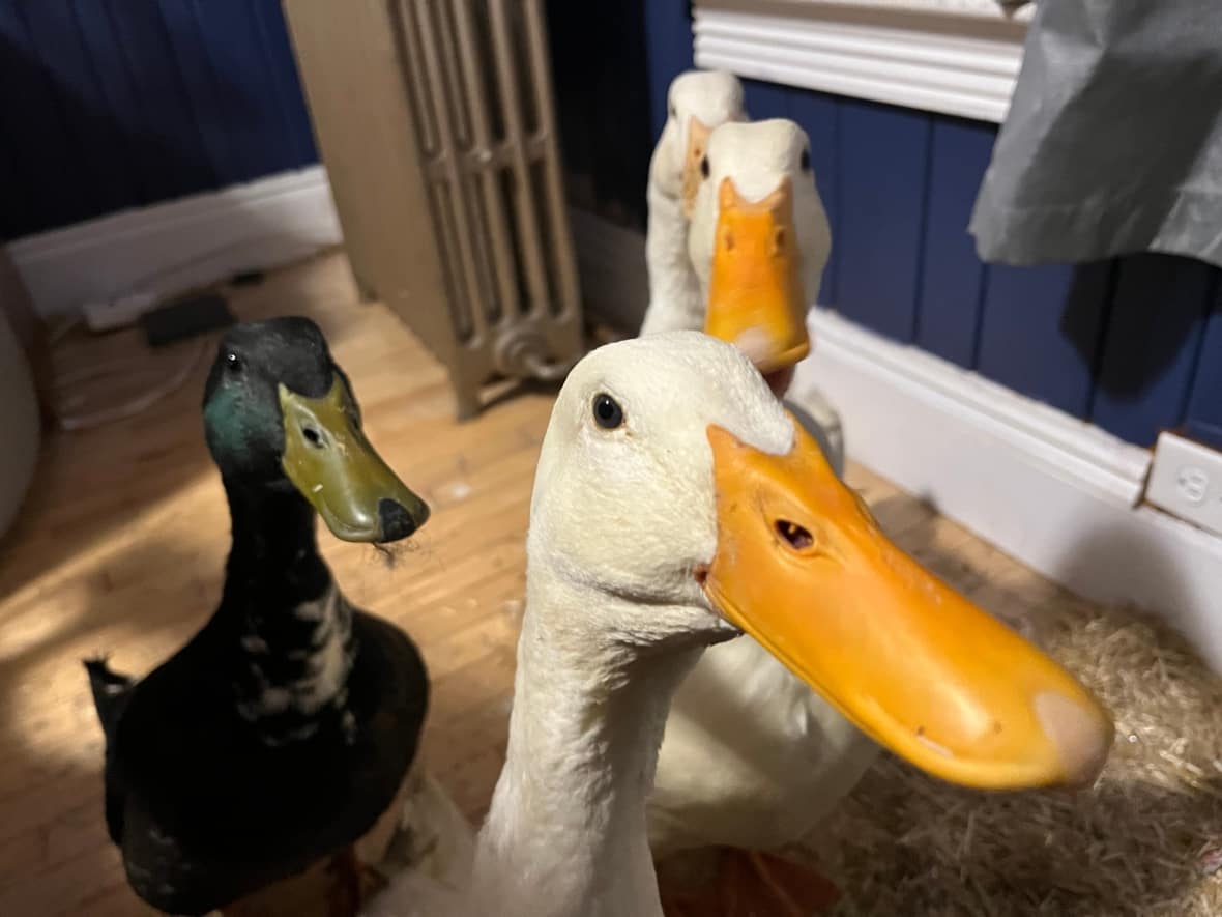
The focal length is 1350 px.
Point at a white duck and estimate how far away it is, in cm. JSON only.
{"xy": [677, 195], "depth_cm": 88.0}
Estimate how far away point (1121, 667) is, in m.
0.89
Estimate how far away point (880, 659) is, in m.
0.43
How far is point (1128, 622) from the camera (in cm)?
92.8
